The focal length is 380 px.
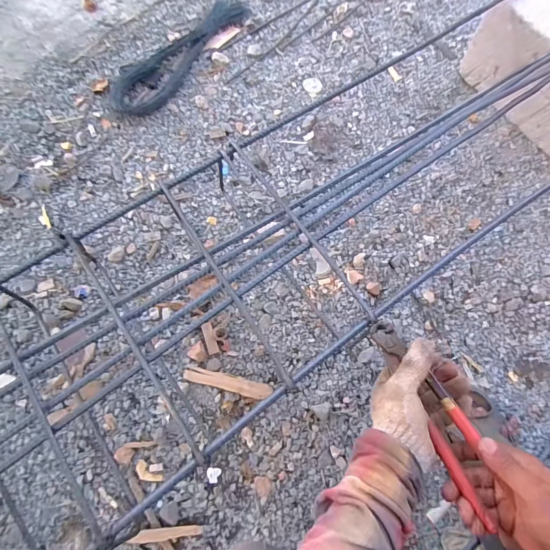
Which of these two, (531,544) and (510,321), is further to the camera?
(510,321)

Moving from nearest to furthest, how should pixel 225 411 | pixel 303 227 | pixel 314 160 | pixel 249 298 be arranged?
pixel 303 227 < pixel 225 411 < pixel 249 298 < pixel 314 160

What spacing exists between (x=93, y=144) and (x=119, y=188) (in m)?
0.114

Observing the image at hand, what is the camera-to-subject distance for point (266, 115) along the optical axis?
810mm

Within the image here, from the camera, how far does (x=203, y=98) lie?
2.665ft

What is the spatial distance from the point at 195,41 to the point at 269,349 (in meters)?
0.693

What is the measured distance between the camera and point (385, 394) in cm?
39.9

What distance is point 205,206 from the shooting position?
74.1 cm

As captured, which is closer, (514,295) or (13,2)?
(514,295)

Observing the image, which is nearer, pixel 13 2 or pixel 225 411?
pixel 225 411

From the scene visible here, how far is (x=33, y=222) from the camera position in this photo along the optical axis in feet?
2.285

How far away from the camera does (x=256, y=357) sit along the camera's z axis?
2.114ft

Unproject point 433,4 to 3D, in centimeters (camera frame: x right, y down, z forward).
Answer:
(38.8, -66.1, 92.6)

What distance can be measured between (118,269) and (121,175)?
19.8 centimetres

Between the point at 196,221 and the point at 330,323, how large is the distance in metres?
0.317

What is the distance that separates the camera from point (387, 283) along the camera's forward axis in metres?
0.711

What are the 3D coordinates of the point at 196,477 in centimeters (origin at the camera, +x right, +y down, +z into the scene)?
(-12.0, 30.8, 57.7)

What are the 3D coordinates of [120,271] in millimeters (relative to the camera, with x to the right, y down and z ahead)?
(-277, -6, 681)

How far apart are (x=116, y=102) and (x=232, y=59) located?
0.271 m

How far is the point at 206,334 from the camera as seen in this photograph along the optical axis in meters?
0.637

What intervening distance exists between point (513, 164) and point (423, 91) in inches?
9.95

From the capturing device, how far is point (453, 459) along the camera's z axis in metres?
0.382

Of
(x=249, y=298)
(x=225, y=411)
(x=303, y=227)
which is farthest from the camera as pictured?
(x=249, y=298)
